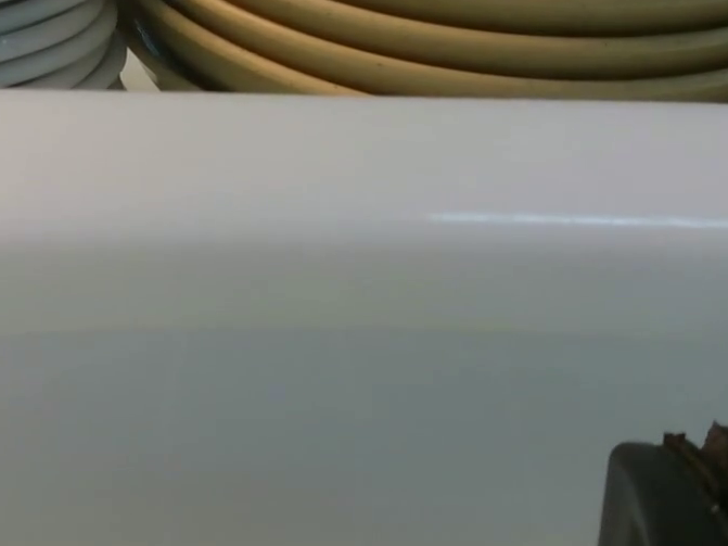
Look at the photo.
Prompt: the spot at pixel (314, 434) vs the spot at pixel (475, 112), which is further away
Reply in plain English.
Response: The spot at pixel (314, 434) is further away.

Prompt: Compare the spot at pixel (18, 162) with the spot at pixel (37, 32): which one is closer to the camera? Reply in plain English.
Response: The spot at pixel (18, 162) sits closer.

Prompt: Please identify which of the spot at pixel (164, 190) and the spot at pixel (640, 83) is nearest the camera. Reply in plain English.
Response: Looks like the spot at pixel (164, 190).

